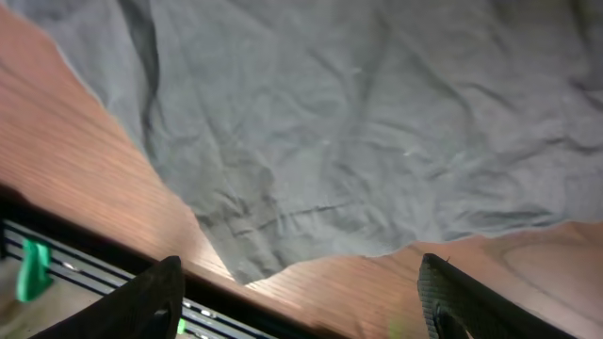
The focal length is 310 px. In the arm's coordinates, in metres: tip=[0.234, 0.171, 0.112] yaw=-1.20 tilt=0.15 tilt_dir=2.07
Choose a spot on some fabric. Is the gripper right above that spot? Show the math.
Fabric: at (354, 126)
Spot straight below the gripper: (327, 141)
Offset right in the picture: about 0.017 m
Offset up in the picture: about 0.011 m
Picture right, in the arm's axes = (cos(yaw), sin(yaw)) = (cos(-1.20), sin(-1.20)) = (0.362, -0.932)
Picture up, in the arm's axes = (-sin(yaw), cos(yaw)) = (0.932, 0.362)
Move = offset right * picture right + offset up * picture up = 0.017 * (0.362, -0.932) + 0.011 * (0.932, 0.362) = (0.016, -0.012) m
Goal = tip + move = (0.234, 0.171) + (0.016, -0.012) = (0.250, 0.159) m
Distance to move = sqrt(0.016^2 + (-0.012)^2) = 0.02000 m
Lined up (within 0.02 m)? 0.02000 >= 0.02, so no
